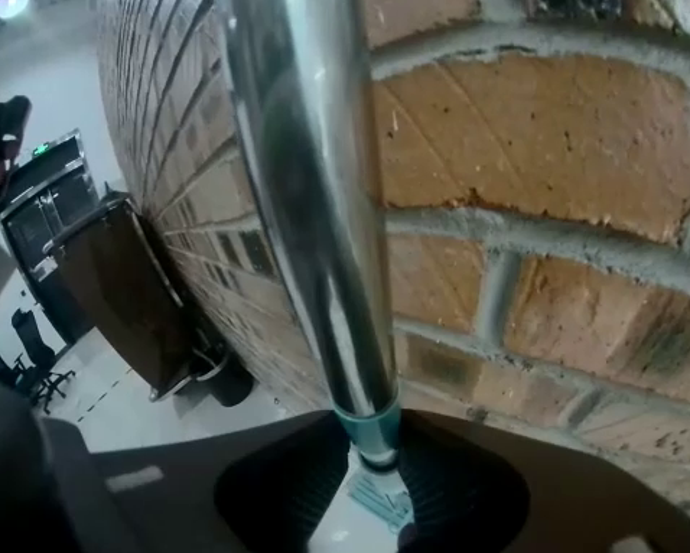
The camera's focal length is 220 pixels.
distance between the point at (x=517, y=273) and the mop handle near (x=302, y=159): 7.9 centimeters
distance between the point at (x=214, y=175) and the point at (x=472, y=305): 23.8 centimeters
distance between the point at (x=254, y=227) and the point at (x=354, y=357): 16.3 centimeters
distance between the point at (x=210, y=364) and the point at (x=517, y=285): 124.3 centimeters
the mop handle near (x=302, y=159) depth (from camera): 4.1 centimeters
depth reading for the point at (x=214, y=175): 19.2 centimeters
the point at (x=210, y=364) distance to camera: 96.7 centimeters
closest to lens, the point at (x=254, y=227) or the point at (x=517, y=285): the point at (x=517, y=285)
